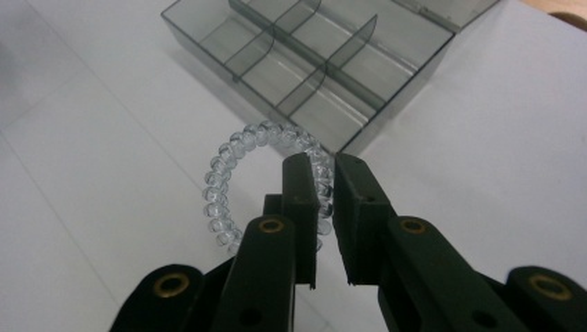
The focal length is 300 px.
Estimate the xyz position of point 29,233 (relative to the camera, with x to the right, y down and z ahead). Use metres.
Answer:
(-0.200, 0.051, 0.227)

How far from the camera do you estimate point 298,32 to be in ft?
0.88

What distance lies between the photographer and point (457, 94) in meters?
0.23

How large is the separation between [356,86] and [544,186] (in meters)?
0.15

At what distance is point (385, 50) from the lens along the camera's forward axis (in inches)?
9.94

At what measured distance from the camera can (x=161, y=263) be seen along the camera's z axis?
210 mm

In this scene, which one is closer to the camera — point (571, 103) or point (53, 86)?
point (571, 103)

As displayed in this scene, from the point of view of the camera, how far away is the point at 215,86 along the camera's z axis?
25.7cm

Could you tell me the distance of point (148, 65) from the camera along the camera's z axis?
0.894ft

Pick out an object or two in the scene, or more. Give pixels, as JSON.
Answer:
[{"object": "clear coil band", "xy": [231, 162]}]

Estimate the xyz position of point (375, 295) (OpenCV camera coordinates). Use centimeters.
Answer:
(5.2, 8.2, 19.0)

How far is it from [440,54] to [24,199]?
0.33m

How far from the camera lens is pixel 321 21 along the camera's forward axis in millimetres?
269

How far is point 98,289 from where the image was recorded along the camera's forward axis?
20.7cm

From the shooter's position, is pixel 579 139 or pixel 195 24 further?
pixel 195 24

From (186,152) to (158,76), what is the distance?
0.08m

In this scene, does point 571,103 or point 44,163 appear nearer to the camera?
point 571,103

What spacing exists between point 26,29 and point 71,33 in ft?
0.16
